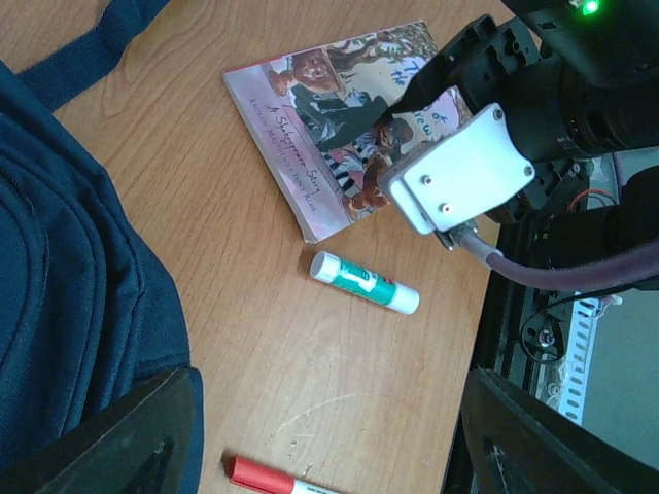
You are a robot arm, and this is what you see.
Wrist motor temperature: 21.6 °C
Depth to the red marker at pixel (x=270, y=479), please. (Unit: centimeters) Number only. 23.9
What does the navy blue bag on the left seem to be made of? Woven fabric
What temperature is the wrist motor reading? The wrist motor is reading 21.6 °C.
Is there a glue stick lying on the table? Yes, a green-and-white glue stick is lying on the table.
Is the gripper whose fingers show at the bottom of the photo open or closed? It's open
